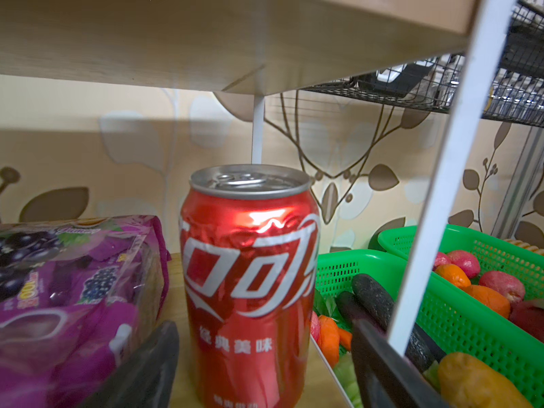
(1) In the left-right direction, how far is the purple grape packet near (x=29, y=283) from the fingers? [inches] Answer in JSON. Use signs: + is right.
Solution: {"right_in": -4.5}
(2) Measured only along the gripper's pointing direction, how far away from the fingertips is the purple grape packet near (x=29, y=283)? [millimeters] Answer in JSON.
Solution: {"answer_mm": 23}
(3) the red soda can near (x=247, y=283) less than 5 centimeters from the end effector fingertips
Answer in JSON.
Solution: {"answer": true}
